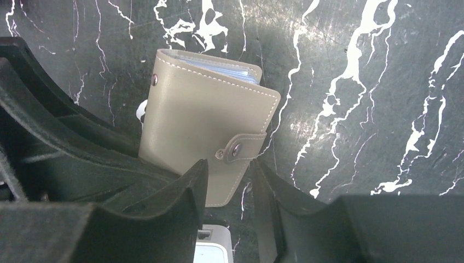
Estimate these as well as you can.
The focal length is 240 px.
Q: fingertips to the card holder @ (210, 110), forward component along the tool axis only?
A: roughly 25 mm
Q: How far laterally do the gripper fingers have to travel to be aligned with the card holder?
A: left: 11 mm
